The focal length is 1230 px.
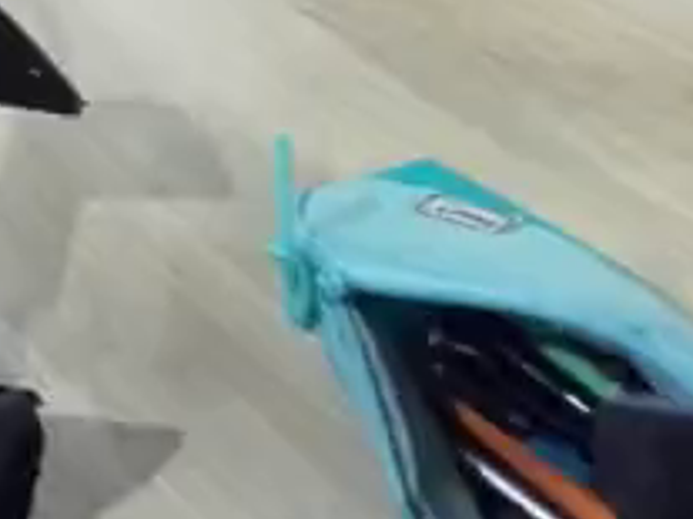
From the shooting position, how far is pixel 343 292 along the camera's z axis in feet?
1.204

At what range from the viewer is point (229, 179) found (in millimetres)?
509

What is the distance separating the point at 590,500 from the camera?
38.2cm

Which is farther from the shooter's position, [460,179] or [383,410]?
[460,179]

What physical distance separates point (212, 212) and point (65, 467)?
121 millimetres

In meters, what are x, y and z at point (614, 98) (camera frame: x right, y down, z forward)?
(0.098, -0.059, 0.458)

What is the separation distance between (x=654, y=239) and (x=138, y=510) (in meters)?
0.223

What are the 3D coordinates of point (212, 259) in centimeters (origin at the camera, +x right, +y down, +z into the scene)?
(-5.5, 0.0, 50.0)

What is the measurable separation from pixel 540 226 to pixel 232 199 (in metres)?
0.144

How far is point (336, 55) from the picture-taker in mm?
507

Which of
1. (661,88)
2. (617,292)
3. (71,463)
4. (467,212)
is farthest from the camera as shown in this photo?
(71,463)

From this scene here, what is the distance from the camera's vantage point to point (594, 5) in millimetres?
472

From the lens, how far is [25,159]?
0.551m

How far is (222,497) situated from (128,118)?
174 millimetres

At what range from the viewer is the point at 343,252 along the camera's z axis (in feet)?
1.228

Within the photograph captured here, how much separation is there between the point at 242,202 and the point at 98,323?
0.080 m

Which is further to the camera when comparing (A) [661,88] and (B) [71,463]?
(B) [71,463]

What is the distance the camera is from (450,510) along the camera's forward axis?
36.6cm

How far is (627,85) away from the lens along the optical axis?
45.8 centimetres

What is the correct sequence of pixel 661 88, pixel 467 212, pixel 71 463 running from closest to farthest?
pixel 467 212
pixel 661 88
pixel 71 463

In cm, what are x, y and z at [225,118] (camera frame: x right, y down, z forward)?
(-5.1, -5.9, 51.8)

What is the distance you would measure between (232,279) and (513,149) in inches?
4.84
